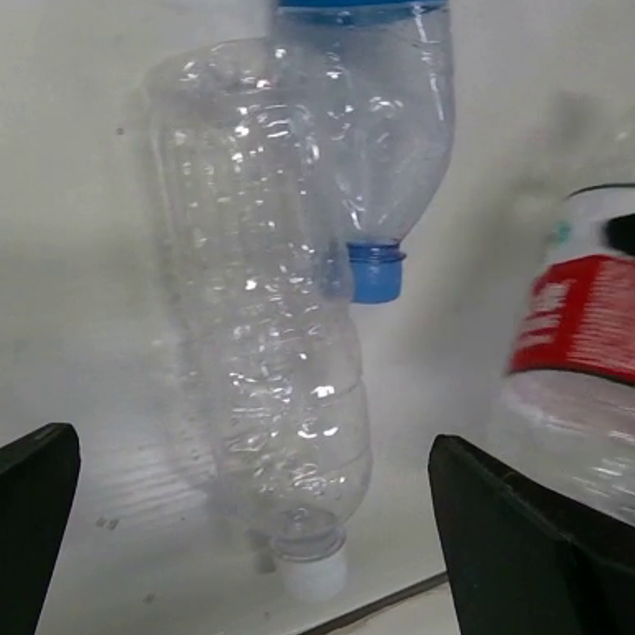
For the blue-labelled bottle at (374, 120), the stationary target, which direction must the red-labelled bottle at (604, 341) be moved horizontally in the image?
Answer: Left
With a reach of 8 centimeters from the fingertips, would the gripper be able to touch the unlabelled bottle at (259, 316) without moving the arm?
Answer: No
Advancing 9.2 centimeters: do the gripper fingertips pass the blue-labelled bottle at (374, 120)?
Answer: No
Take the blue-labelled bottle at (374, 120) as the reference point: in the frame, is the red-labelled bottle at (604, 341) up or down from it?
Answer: Down
